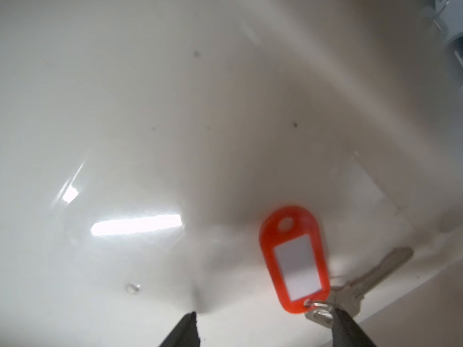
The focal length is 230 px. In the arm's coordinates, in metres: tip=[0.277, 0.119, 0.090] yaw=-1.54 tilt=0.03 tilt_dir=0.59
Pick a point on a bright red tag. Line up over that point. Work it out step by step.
Bright red tag: at (290, 231)
Spot straight below the gripper: (260, 290)
Gap right in the picture ~ 0.013 m
Gap up in the picture ~ 0.030 m
Picture right, in the arm's axes = (cos(yaw), sin(yaw)) = (cos(-1.54), sin(-1.54)) = (0.031, -1.000)
Picture up, in the arm's axes = (-sin(yaw), cos(yaw)) = (1.000, 0.031)
Move = gap right * picture right + gap up * picture up = 0.013 * (0.031, -1.000) + 0.030 * (1.000, 0.031) = (0.030, -0.012) m
New position = tip + move = (0.277, 0.119) + (0.030, -0.012) = (0.307, 0.107) m
Length of the move = sqrt(0.030**2 + (-0.012)**2) = 0.032 m
Lined up before the move (within 0.02 m)? 0.032 >= 0.02, so no
